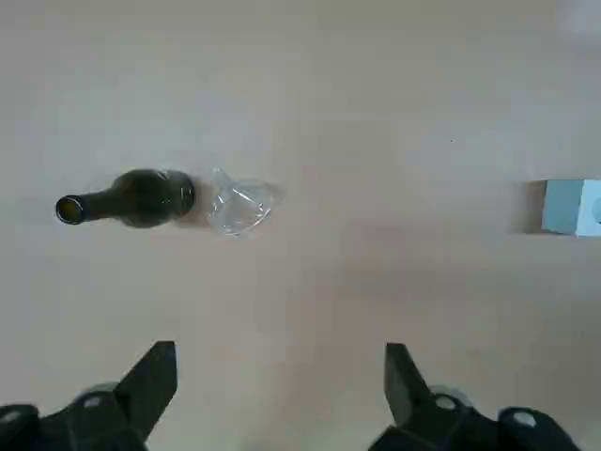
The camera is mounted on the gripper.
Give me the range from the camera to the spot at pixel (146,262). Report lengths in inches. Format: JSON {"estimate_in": 25.7}
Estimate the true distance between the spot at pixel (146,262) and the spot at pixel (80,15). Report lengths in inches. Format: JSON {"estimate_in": 16.7}
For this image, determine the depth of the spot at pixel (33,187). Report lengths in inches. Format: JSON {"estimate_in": 24.7}
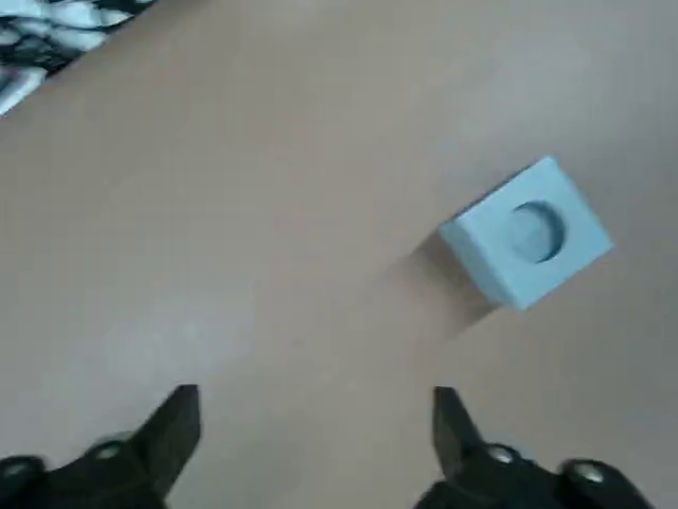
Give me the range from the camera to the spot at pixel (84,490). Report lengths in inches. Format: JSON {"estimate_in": 3.3}
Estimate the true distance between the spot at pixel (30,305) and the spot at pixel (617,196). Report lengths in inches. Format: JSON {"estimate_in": 24.3}
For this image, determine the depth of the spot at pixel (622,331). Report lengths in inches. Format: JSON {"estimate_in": 16.0}
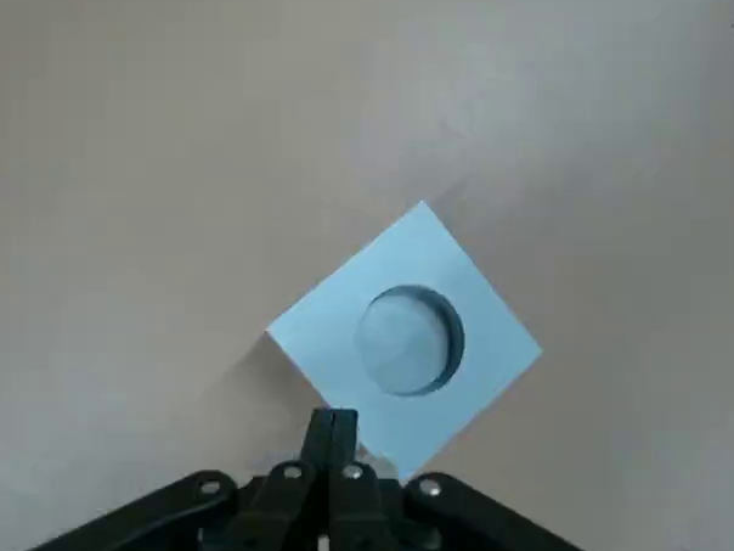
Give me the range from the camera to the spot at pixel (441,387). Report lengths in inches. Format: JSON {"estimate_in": 8.2}
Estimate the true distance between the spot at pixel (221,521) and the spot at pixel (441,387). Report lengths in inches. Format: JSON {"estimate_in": 5.5}
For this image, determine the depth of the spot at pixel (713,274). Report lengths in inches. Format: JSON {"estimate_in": 13.0}
